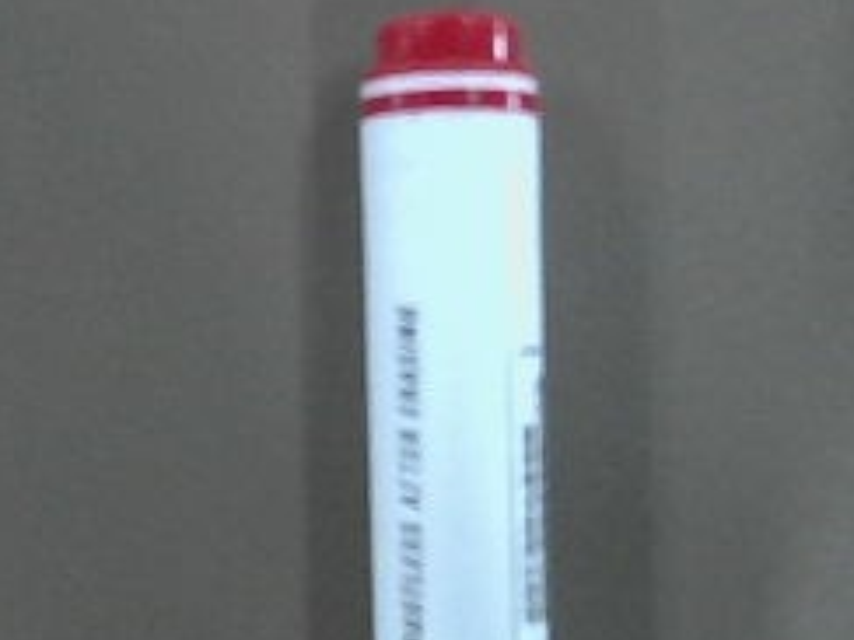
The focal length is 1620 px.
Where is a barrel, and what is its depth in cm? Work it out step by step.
Position in the image: (456, 575)
Opposite edges: (372, 574), (547, 570)
Apparent size = sqrt((547 - 372)**2 + (574 - 570)**2) = 175 px
Real size ~ 1.5 cm
Depth = focal length * real size / apparent size = 1620 * 1.5 / 175 = 13.9 cm
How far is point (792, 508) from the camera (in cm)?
15.3
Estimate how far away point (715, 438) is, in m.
0.153
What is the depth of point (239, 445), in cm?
15.3
